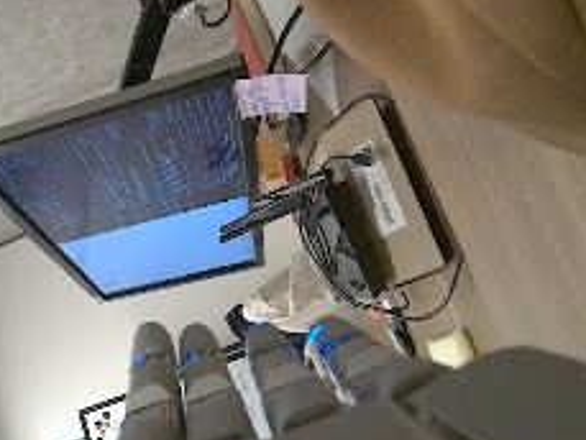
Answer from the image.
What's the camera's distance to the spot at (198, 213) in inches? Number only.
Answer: 38.3
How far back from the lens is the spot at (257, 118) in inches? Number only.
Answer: 30.9
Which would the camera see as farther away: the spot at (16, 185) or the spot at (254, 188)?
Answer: spot at (254, 188)
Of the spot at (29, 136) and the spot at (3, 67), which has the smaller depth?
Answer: spot at (29, 136)
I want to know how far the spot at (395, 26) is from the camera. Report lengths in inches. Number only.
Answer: 7.4
